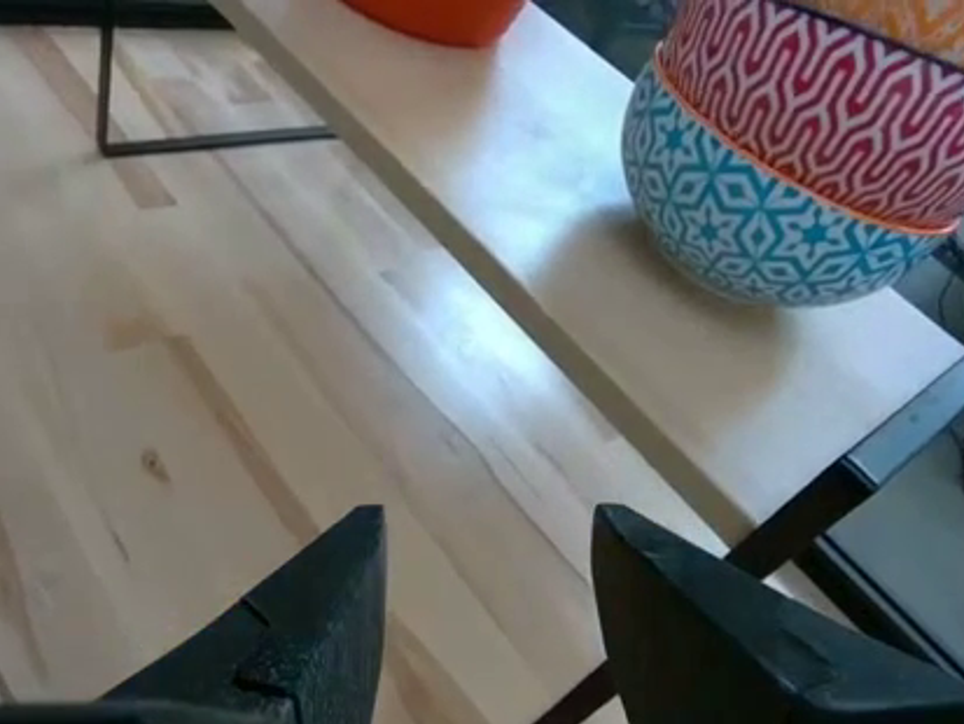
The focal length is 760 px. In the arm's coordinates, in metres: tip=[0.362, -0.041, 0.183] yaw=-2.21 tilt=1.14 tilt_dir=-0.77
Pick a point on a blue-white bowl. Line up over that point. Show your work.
Blue-white bowl: pixel (773, 246)
Spot straight below the gripper: below the image
Gap right in the image ≈ 0.098 m
Gap up in the image ≈ 0.134 m
Image right, in the arm's axes = (cos(yaw), sin(yaw)) = (cos(-2.21), sin(-2.21)) = (-0.597, -0.803)
Image up, in the arm's axes = (-sin(yaw), cos(yaw)) = (0.803, -0.597)
Move = gap right × image right + gap up × image up = 0.098 × (-0.597, -0.803) + 0.134 × (0.803, -0.597) = (0.049, -0.159) m
Goal = tip + move = (0.362, -0.041) + (0.049, -0.159) = (0.411, -0.200) m
Length of the move = √(0.049² + (-0.159)²) = 0.166 m
Lined up before the move (within 0.02 m)? 0.166 ≥ 0.02, so no
